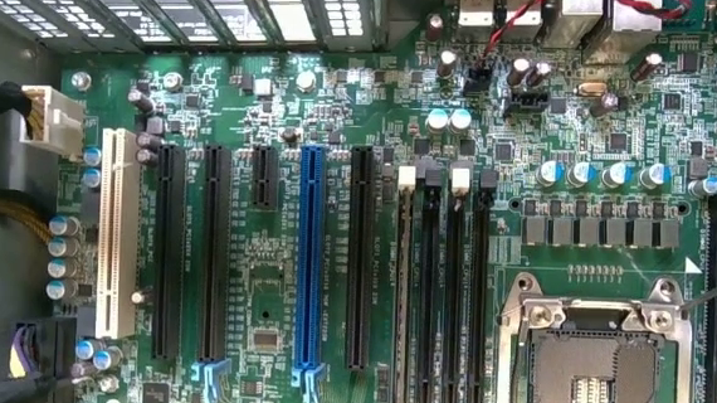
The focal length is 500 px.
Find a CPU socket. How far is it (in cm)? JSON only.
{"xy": [586, 394], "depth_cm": 20.1}
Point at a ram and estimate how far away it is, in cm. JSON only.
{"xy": [403, 324], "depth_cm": 20.4}
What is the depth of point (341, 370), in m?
0.209
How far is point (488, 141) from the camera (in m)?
0.206
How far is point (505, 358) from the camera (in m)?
0.203
